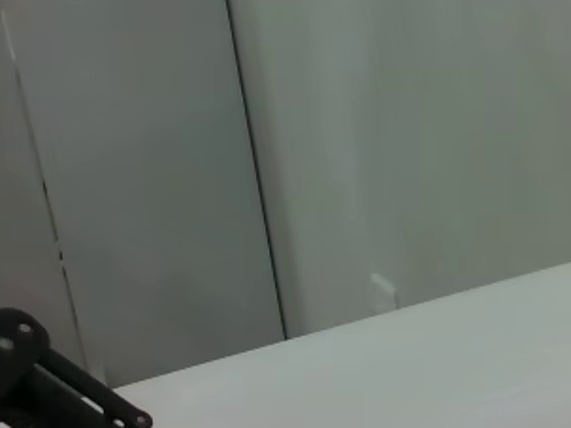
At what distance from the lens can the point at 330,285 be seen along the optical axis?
1.721m

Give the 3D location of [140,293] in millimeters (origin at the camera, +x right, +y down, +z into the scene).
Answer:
(-240, 132, 1931)

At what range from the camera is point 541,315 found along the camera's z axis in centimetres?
71.5

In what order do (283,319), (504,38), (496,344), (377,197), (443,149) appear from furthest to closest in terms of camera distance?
(283,319) → (377,197) → (443,149) → (504,38) → (496,344)

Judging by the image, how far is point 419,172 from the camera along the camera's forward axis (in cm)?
132.4

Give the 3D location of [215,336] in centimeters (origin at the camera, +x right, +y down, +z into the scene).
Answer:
(-11.9, 21.0, 197.7)

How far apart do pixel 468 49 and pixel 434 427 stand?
0.618 metres

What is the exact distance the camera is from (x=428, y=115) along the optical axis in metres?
1.262

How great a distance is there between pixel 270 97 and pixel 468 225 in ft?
1.929

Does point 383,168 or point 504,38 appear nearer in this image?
point 504,38

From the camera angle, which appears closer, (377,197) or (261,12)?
(377,197)

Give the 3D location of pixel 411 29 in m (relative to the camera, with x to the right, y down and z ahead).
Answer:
(0.139, -0.204, 1.248)

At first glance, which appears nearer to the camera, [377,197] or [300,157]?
[377,197]

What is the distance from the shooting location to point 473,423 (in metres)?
0.598

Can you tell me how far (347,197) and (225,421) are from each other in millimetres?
935

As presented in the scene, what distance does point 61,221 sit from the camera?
1873mm

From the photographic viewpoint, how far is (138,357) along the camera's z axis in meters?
1.967

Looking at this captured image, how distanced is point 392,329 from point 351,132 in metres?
0.776

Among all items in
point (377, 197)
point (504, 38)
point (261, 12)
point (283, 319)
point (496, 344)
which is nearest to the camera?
point (496, 344)

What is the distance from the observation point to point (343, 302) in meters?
1.685

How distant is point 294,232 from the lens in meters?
1.816

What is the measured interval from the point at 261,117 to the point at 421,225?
1.775 feet

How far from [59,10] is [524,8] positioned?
0.948m
